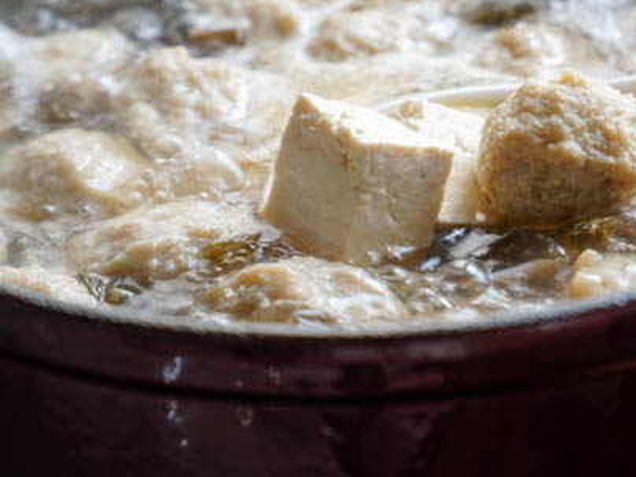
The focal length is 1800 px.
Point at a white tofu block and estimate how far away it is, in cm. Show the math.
Pixel: (354, 181)
Opposite edges: (274, 164), (441, 200)
Size in the image = √((441 − 274)² + (200 − 164)²) = 171 px
Physical size ≈ 3.4 cm
Distance from the camera = focal length × physical size / size in the image = 1800 × 3.4 / 171 = 35.8 cm
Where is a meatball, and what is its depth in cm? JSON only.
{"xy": [567, 151], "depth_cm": 36.0}
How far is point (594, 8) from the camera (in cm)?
46.4
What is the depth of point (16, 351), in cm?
30.0
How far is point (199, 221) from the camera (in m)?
0.372
